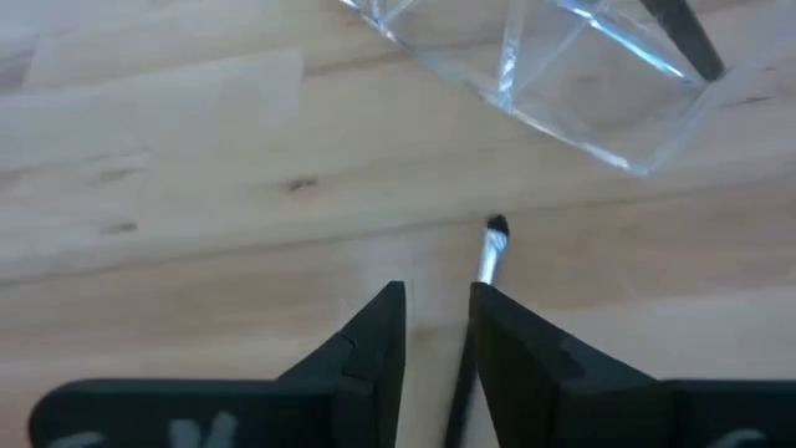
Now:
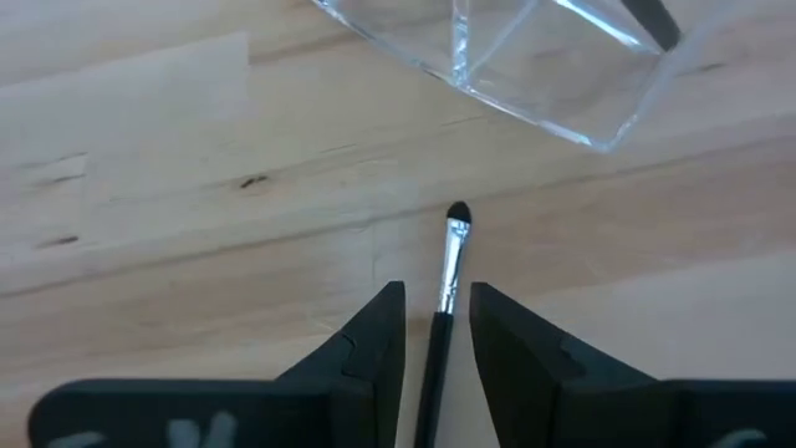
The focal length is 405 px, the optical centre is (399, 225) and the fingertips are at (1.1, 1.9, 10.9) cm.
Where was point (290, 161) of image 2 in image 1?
[334, 169]
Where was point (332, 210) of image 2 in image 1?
[373, 216]
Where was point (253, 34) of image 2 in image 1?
[307, 50]
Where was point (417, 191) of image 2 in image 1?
[456, 203]
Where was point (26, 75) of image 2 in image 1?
[99, 76]
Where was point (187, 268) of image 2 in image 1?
[229, 262]
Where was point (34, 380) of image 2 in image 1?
[82, 358]
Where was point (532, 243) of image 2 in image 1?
[568, 258]
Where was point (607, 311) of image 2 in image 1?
[637, 329]
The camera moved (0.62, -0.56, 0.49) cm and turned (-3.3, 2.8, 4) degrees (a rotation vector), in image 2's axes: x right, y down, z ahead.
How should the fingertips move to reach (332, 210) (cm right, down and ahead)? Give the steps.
Match in image 1: (373, 216)
Lens distortion: small
With the camera's turn undone = (373, 216) rotated by (3.3, -2.8, -4) degrees = (352, 195)
Shift in x = 352 − 332 = 20 px
Pixels from centre = 352 − 399 = -47 px
Depth = (focal length × move right − pixels from centre × move ahead) / shift = (405 × 0.62 − (-47) × 0.49) / 20 = (251.1 − (-23.03)) / 20 = 274.13 / 20 = 13.7 cm
Right of the camera = (x − centre x) × depth / focal length = (332 − 399) × 13.7 / 405 = -2.3 cm
Down from the camera = (y − centre y) × depth / focal length = (210 − 225) × 13.7 / 405 = -0.5 cm
Offset = (right, down, depth) − fingertips = (-2.3, -0.5, 13.7) − (1.1, 1.9, 10.9) = (-3.4, -2.4, 2.8) cm
Between the fingers? no
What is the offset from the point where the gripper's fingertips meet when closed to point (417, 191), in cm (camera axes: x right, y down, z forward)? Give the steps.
Match in image 1: (456, 203)
Lens distortion: small
With the camera's turn undone = (456, 203) rotated by (3.3, -2.8, -4) degrees = (434, 176)
Shift in x = 434 − 417 = 17 px
Pixels from centre = 434 − 399 = 35 px
Depth = (focal length × move right − pixels from centre × move ahead) / shift = (405 × 0.62 − 35 × 0.49) / 17 = (251.1 − 17.15) / 17 = 233.95 / 17 = 13.8 cm
Right of the camera = (x − centre x) × depth / focal length = (417 − 399) × 13.8 / 405 = 0.6 cm
Down from the camera = (y − centre y) × depth / focal length = (191 − 225) × 13.8 / 405 = -1.2 cm
Offset = (right, down, depth) − fingertips = (0.6, -1.2, 13.8) − (1.1, 1.9, 10.9) = (-0.5, -3.1, 2.9) cm
Between the fingers? no
